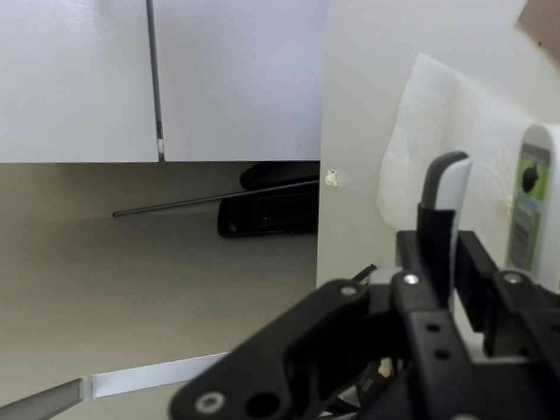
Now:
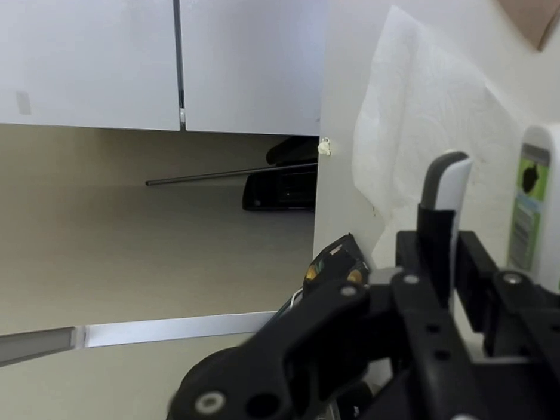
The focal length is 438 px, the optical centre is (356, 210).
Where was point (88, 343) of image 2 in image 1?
[96, 393]
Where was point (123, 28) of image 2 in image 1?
[97, 61]
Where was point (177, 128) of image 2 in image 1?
[155, 159]
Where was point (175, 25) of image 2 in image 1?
[151, 57]
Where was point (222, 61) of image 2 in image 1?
[200, 90]
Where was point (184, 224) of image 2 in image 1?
[161, 256]
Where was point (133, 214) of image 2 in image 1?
[104, 248]
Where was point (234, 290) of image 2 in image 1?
[224, 321]
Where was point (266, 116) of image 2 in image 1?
[246, 143]
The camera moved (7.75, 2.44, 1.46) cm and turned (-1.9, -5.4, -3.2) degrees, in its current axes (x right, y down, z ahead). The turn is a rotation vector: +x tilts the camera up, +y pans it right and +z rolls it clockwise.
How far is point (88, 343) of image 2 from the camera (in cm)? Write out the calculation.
In image 1: (96, 393)
Lens distortion: small
Without the rotation = (96, 393) rotated by (1.9, 5.4, 3.2) degrees = (143, 355)
Parallax in x = 143 - 88 = 55 px
Pixels from centre = 143 - 356 = -213 px
Depth = (focal length * move right - pixels from centre * move ahead) / parallax = (438 * 7.75 - (-213) * 1.46) / 55 = (3394.5 - (-310.98)) / 55 = 3705.48 / 55 = 67.4 cm
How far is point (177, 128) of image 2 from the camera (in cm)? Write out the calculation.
In image 1: (155, 159)
Lens distortion: small
Without the rotation = (155, 159) rotated by (1.9, 5.4, 3.2) degrees = (206, 137)
Parallax in x = 206 - 177 = 29 px
Pixels from centre = 206 - 356 = -150 px
Depth = (focal length * move right - pixels from centre * move ahead) / parallax = (438 * 7.75 - (-150) * 1.46) / 29 = (3394.5 - (-219)) / 29 = 3613.5 / 29 = 124.6 cm
